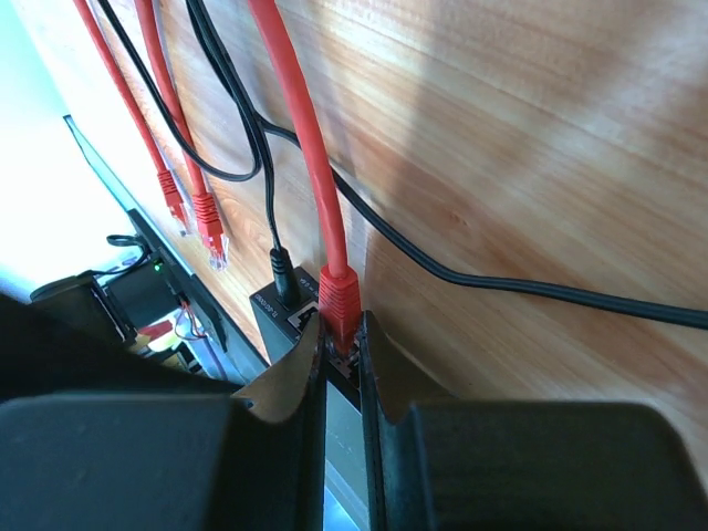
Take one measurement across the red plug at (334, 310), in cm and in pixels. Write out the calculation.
True span ≈ 1.4 cm
Edges: (319, 310), (361, 310)
Span in the image = 361 − 319 = 42 px
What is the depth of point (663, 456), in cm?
3.2
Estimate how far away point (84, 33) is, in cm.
27.6
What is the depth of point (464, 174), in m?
0.085
